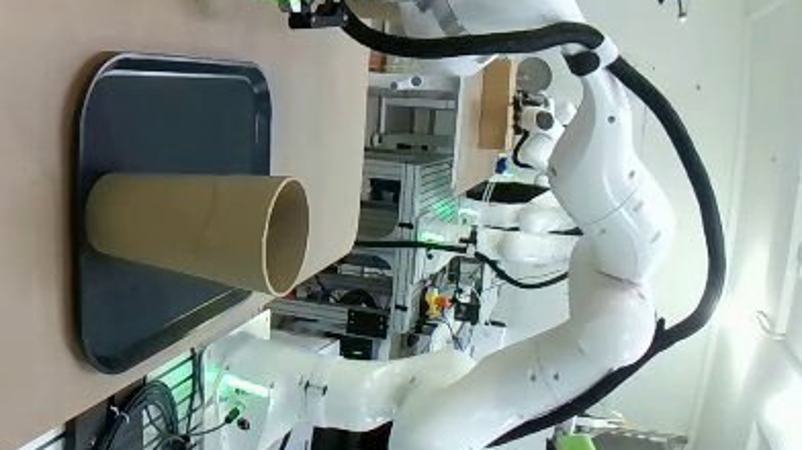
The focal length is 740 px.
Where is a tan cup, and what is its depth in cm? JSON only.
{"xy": [224, 230], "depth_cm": 50.1}
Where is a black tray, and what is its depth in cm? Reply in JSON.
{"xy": [156, 113], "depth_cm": 63.1}
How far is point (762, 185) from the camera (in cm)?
411.9
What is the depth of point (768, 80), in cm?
405.9
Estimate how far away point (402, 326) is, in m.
2.528
